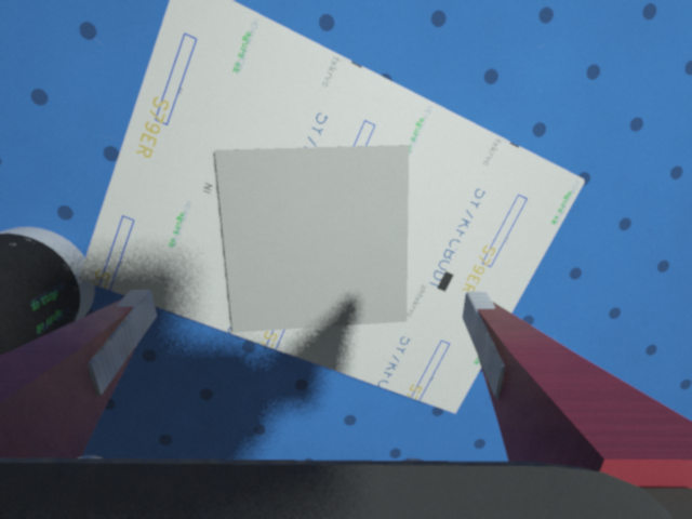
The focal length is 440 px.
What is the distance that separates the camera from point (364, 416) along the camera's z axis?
0.251m

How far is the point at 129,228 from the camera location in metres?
0.183

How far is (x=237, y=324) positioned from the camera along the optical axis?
195 mm

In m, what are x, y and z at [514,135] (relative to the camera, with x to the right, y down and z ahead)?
(0.084, -0.062, 0.218)

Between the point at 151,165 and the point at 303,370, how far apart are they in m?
0.129

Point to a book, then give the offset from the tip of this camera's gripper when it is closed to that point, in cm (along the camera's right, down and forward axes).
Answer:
(319, 101), offset (-0.1, -7.6, 6.4)

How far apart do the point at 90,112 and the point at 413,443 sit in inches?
9.51

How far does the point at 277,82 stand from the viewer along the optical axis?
17.4 cm

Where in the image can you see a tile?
(315, 235)

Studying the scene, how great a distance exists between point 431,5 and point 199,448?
25.6 centimetres

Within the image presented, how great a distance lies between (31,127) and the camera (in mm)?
196

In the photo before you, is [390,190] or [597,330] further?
[597,330]

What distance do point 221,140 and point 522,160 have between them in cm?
12.9

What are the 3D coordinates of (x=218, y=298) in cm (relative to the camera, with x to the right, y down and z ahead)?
(-5.6, 1.8, 19.5)

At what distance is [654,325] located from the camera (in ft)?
0.835

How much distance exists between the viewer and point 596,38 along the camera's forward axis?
0.210 m

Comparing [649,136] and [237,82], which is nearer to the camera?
[237,82]

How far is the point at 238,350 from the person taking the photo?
0.233 m

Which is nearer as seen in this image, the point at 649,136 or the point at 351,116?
the point at 351,116
